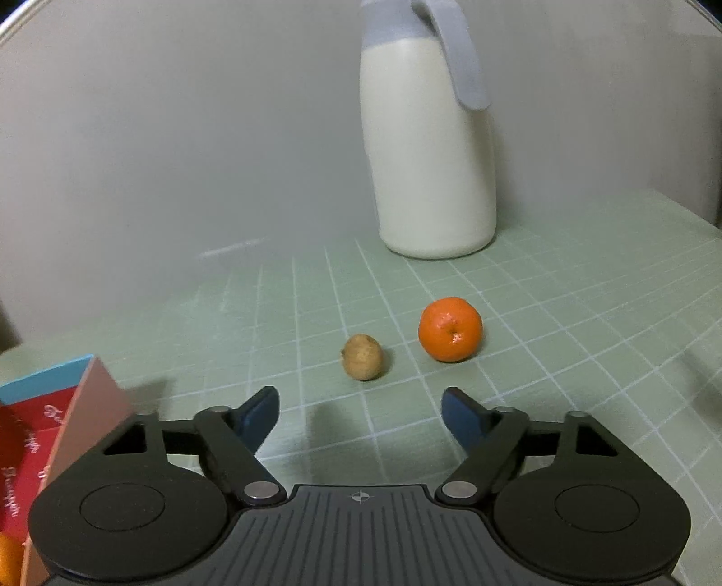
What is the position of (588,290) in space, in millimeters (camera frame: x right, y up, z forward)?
(185, 17, 228)

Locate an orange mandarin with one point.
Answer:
(450, 329)

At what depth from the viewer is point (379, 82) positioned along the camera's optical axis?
0.232 meters

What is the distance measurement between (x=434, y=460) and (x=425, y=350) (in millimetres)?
69

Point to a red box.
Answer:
[59,419]

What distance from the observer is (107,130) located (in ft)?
0.933

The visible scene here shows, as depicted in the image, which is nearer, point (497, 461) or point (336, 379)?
point (497, 461)

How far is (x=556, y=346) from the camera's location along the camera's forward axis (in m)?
0.188

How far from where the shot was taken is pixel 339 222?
1.306 feet

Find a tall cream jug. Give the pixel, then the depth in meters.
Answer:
(429,149), 0.246 meters

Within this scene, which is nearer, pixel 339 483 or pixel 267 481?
pixel 267 481

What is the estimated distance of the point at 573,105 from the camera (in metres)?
0.344

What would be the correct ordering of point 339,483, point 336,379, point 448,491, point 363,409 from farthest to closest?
point 336,379 > point 363,409 > point 339,483 > point 448,491

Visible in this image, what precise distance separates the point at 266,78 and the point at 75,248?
351 mm

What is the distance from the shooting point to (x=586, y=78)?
320 millimetres

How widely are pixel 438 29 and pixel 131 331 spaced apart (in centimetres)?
39.4

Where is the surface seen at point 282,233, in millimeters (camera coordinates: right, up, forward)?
(-95, 95, 396)

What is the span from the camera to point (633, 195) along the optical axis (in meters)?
0.398

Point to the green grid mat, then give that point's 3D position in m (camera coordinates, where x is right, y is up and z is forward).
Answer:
(564, 343), at (0.132, -0.021, 0.189)

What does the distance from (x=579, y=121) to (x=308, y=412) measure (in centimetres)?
51.5

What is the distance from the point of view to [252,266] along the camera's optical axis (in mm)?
373

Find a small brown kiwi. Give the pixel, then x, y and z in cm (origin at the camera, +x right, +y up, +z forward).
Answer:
(363,357), at (0.2, -2.5, 18.5)
